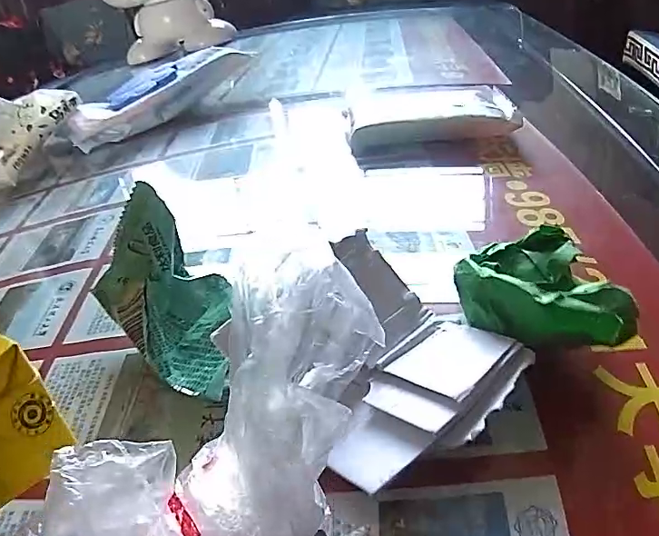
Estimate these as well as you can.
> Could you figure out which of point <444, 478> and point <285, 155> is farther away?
point <285, 155>
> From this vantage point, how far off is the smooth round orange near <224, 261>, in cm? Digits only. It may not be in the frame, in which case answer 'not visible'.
not visible
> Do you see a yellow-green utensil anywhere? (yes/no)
No
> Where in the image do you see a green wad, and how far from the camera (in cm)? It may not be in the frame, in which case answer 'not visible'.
<543, 293>, 17.8cm
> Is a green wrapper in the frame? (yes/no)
Yes
